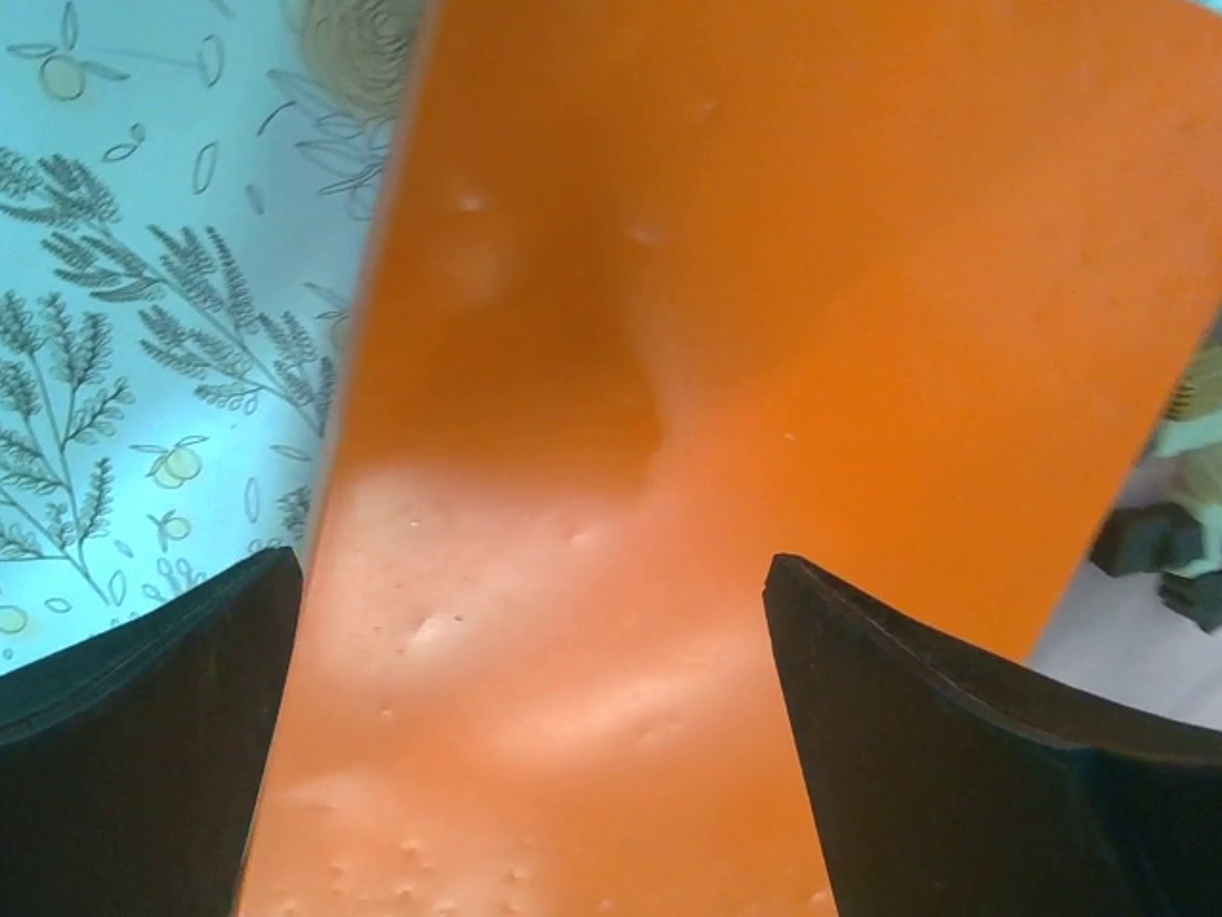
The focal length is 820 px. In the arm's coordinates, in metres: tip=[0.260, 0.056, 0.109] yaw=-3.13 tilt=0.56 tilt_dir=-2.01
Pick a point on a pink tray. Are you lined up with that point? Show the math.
Pink tray: pixel (1119, 648)
Spot straight below the gripper: (493, 489)
Offset right in the picture ≈ 0.292 m
Offset up in the picture ≈ -0.134 m
Picture right, in the arm's axes = (cos(yaw), sin(yaw)) = (cos(-3.13), sin(-3.13)) = (-1.000, -0.012)
Picture up, in the arm's axes = (-sin(yaw), cos(yaw)) = (0.012, -1.000)
Move = offset right · picture right + offset up · picture up = 0.292 · (-1.000, -0.012) + (-0.134) · (0.012, -1.000) = (-0.294, 0.130) m
New position = tip + move = (0.260, 0.056) + (-0.294, 0.130) = (-0.034, 0.186) m
Distance to move = √((-0.294)² + 0.130²) = 0.321 m
Lined up (within 0.02 m)? 0.321 ≥ 0.02, so no
